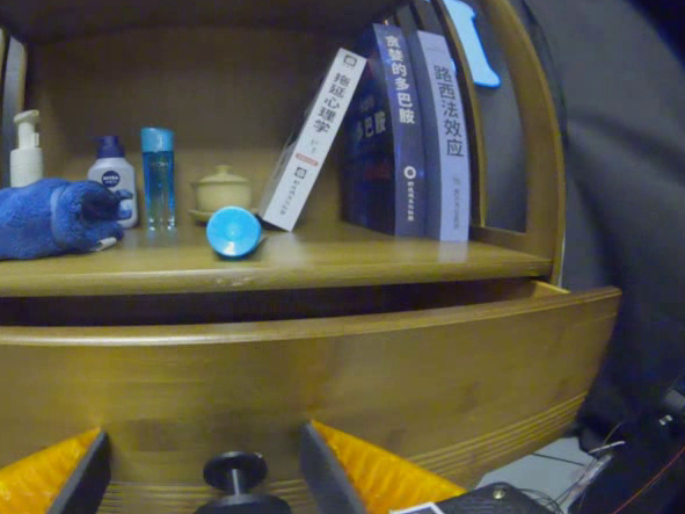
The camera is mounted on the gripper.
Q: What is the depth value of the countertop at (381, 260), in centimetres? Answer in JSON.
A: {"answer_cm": 24.6}
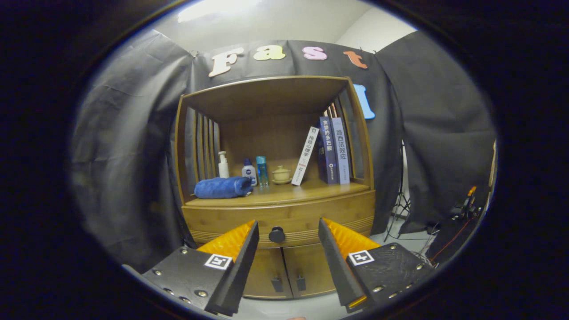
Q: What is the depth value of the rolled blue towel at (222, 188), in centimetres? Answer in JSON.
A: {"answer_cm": 38.7}
